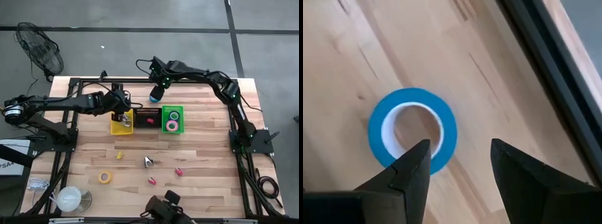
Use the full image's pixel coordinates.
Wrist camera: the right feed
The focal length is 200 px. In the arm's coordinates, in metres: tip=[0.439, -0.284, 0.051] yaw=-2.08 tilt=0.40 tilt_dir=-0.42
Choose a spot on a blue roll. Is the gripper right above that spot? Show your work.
Blue roll: at (412, 132)
Where the gripper would land: (459, 139)
Offset right in the image ≈ -0.036 m
Offset up in the image ≈ 0.005 m
Image right, in the arm's axes = (cos(yaw), sin(yaw)) = (cos(-2.08), sin(-2.08)) = (-0.487, -0.873)
Image up, in the arm's axes = (-sin(yaw), cos(yaw)) = (0.873, -0.487)
Move = offset right × image right + offset up × image up = -0.036 × (-0.487, -0.873) + 0.005 × (0.873, -0.487) = (0.022, 0.029) m
Goal = tip + move = (0.439, -0.284) + (0.022, 0.029) = (0.461, -0.255) m
Distance to move = √(0.022² + 0.029²) = 0.036 m
Lined up (within 0.02 m)? 0.036 ≥ 0.02, so no
